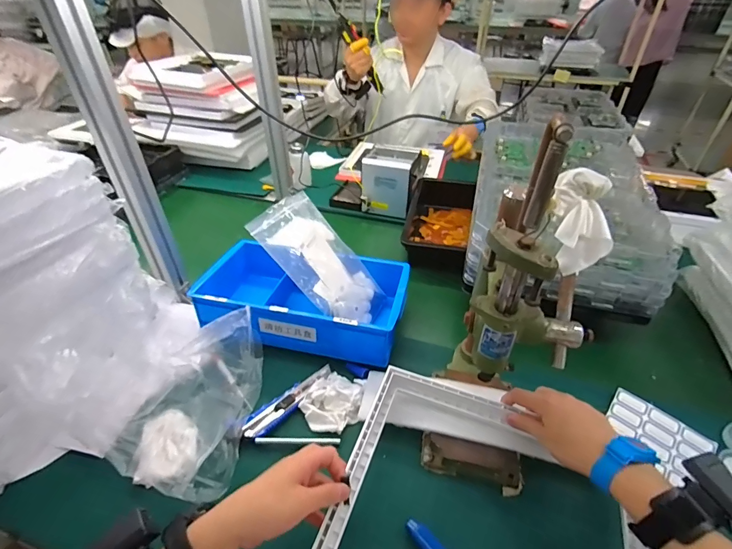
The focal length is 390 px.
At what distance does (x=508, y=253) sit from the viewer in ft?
1.178

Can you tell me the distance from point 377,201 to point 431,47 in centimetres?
67.6

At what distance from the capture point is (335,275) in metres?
0.673

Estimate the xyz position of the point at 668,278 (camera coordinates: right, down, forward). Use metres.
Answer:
(0.450, 0.006, 0.572)

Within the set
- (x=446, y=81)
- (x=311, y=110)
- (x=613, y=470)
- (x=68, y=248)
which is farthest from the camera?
(x=311, y=110)

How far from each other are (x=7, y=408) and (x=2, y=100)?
6.675 ft

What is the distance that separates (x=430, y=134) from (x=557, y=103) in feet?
1.412

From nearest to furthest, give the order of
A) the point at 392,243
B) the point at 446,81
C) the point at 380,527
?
1. the point at 380,527
2. the point at 392,243
3. the point at 446,81

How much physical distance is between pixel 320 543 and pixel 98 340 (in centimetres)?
43.3

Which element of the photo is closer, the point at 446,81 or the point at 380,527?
the point at 380,527

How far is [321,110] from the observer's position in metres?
1.588

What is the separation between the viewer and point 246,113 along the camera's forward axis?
1075 mm

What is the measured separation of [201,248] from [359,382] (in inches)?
26.67

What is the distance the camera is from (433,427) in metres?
0.521

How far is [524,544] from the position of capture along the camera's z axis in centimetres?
44.5

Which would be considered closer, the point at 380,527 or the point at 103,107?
the point at 380,527

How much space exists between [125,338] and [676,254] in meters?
0.845

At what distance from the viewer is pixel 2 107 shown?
1.764 metres

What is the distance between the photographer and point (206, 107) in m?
1.054

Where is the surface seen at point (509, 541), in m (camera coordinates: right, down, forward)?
(0.169, 0.313, 0.452)

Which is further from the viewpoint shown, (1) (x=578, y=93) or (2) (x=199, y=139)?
(1) (x=578, y=93)

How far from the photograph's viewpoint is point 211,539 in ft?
1.108

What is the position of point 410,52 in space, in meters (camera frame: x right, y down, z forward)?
(0.150, -0.745, 1.295)
